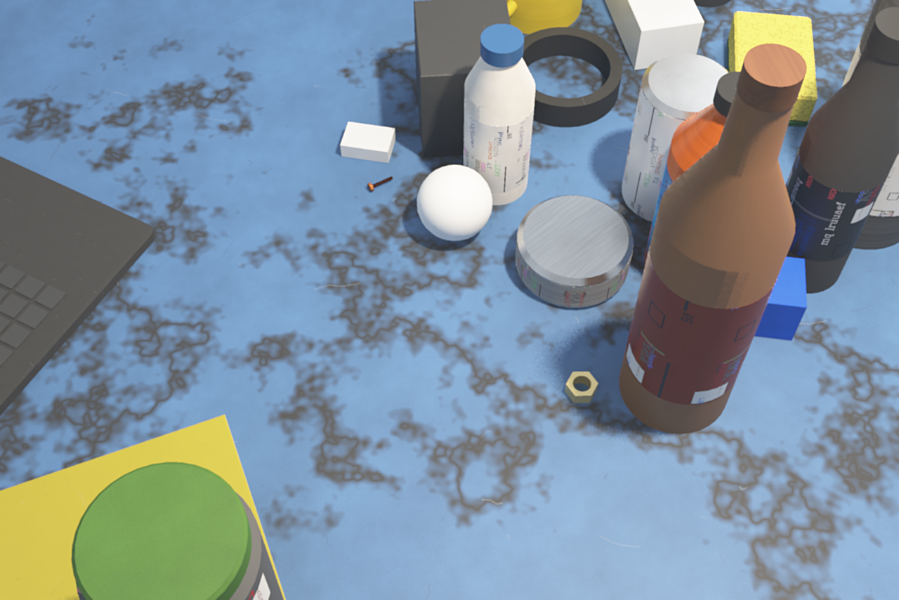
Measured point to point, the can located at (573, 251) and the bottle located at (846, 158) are 197 millimeters apart.
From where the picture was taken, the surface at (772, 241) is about 603 millimeters away.
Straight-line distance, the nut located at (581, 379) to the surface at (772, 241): 213 millimeters.
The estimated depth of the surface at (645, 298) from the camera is 680 millimeters.
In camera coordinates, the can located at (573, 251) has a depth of 805 millimeters.
